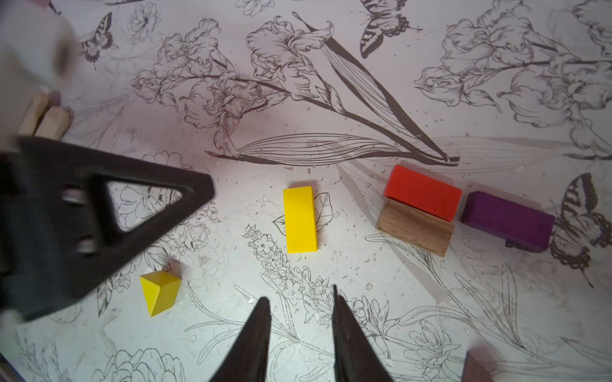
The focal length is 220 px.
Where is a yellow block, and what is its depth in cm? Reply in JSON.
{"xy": [298, 198], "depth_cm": 21.9}
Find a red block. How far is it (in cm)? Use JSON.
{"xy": [413, 188], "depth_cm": 20.1}
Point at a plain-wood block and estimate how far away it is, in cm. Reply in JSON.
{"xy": [404, 222], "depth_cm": 19.8}
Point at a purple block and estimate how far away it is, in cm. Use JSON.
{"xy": [521, 224], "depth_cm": 18.1}
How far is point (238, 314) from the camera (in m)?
0.228
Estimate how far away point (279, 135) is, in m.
0.250
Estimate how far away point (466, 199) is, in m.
0.204
